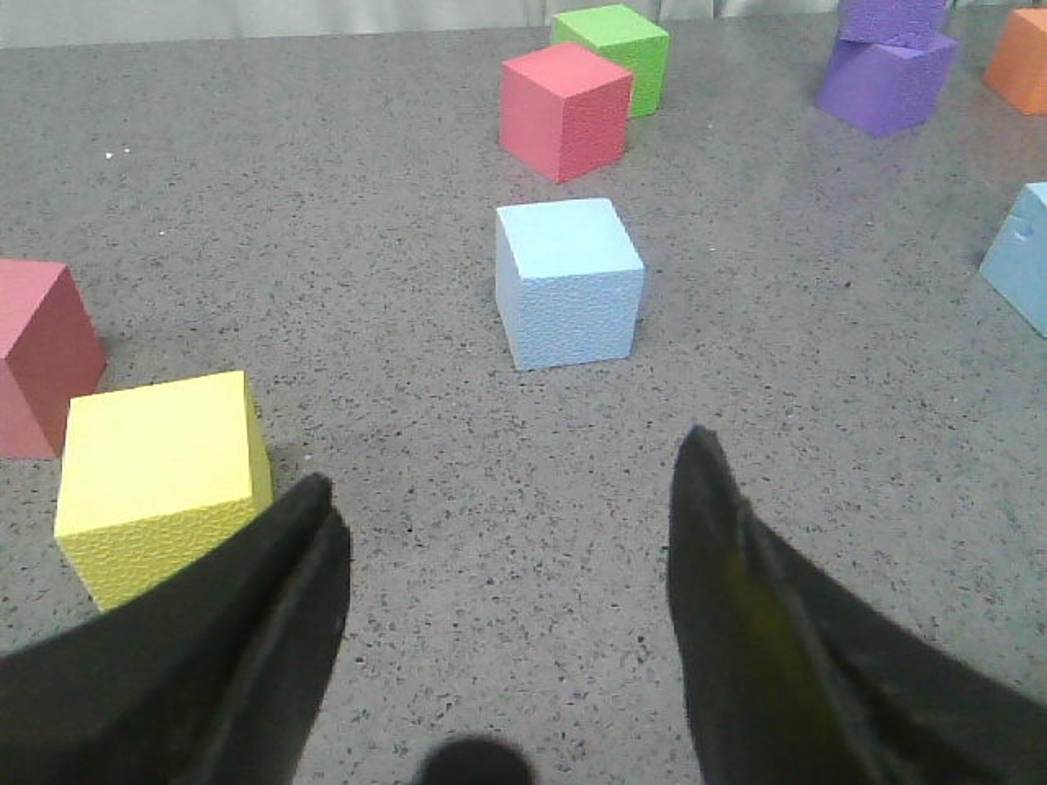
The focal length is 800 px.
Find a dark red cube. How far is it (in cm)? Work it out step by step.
Pixel: (43, 354)
Endpoints: (53, 262), (53, 457)
Span in pixels = 457 - 262 = 195 px
Actual span ~ 8.3 cm
Distance = focal length * actual span / span in pixels = 800 * 8.3 / 195 = 34.1 cm
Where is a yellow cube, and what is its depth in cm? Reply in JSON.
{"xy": [159, 478], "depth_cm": 27.1}
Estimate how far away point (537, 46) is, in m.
0.689
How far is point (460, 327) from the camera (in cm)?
42.3
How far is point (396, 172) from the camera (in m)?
0.531
